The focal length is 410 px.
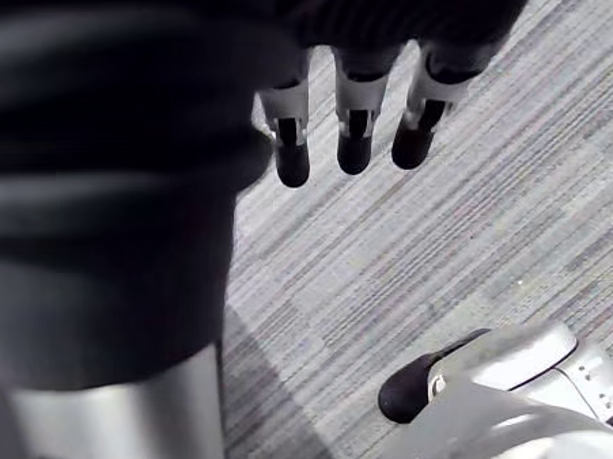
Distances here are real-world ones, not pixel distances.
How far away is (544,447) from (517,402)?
7.8 cm

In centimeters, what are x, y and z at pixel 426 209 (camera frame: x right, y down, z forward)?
(17.4, -2.8, 60.6)

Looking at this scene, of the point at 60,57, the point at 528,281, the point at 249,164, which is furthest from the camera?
the point at 528,281

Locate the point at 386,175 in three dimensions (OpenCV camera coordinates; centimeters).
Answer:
(12.2, -8.1, 63.8)

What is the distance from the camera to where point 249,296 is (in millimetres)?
662

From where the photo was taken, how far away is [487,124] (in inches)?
23.97

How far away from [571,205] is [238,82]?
596 millimetres

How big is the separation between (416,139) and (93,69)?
0.15m

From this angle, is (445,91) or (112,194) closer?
(112,194)

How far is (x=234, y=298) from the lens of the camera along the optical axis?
671mm

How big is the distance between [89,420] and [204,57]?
7.5cm

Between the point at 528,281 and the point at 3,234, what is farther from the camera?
the point at 528,281

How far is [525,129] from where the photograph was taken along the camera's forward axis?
591mm

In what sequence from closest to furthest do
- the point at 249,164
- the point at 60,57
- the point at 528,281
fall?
the point at 60,57, the point at 249,164, the point at 528,281

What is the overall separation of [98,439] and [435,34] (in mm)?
117

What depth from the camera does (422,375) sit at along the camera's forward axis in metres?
0.50

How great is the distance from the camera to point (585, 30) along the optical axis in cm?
59.8

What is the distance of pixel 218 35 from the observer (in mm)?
70

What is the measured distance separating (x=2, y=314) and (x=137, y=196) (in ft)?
0.11

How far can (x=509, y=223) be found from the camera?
568 millimetres

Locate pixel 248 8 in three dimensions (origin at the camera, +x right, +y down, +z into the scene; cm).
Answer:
(-1.0, -3.6, 7.1)

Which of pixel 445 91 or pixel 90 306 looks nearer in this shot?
pixel 90 306

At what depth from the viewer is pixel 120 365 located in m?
0.08
